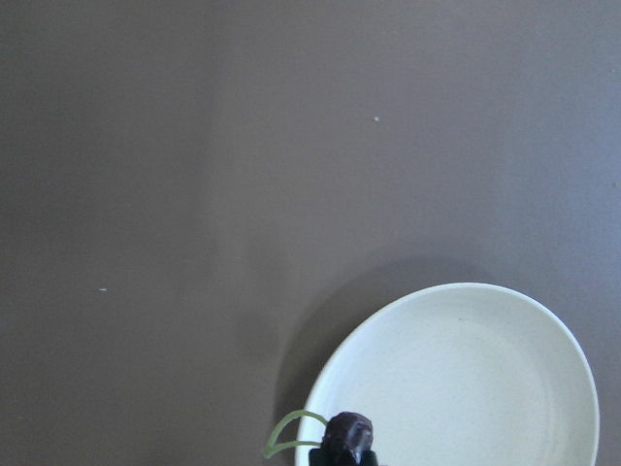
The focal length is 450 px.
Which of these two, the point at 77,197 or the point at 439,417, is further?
the point at 439,417

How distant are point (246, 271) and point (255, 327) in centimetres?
3.5

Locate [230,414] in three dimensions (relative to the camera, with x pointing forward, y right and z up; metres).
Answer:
(0.277, -0.049, -0.109)

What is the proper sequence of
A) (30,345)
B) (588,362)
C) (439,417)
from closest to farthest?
(30,345) → (439,417) → (588,362)

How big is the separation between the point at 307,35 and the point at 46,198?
181mm

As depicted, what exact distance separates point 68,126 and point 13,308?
10.7cm

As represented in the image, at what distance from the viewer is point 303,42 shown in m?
0.279

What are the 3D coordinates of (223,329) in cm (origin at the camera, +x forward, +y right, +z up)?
(27.5, -5.3, -5.7)

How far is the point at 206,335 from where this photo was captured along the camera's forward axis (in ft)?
0.894

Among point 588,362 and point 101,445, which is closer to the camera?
point 101,445

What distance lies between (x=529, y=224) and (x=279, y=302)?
0.181 metres

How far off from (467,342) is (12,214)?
11.24 inches

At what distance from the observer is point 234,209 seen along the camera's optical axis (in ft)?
0.898

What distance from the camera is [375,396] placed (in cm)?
28.9

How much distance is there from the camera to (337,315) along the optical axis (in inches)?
11.36

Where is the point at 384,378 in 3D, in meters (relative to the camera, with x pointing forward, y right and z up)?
(0.289, 0.047, -0.091)

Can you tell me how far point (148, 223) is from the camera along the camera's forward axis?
0.264 m

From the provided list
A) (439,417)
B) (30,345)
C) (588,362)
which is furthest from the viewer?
(588,362)

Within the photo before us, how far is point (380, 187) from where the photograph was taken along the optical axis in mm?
292

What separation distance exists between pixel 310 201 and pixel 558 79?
19.7 centimetres

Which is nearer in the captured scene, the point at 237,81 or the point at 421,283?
the point at 237,81

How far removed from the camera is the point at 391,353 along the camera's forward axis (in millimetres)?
288

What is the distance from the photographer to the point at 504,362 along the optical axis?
11.91 inches
